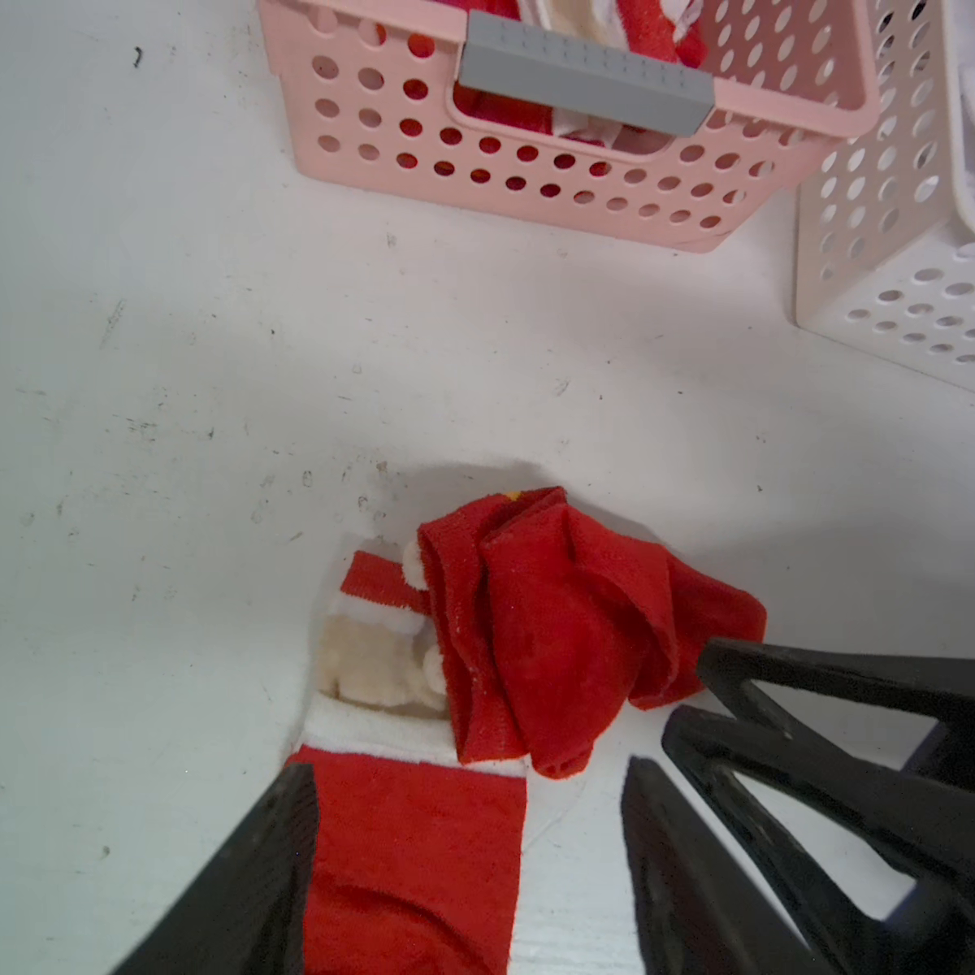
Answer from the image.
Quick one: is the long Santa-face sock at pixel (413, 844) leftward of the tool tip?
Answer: Yes
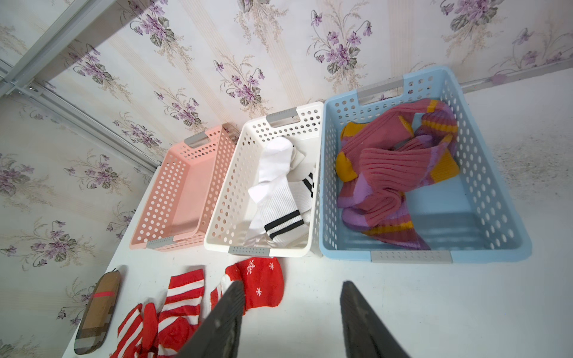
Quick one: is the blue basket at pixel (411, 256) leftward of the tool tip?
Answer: No
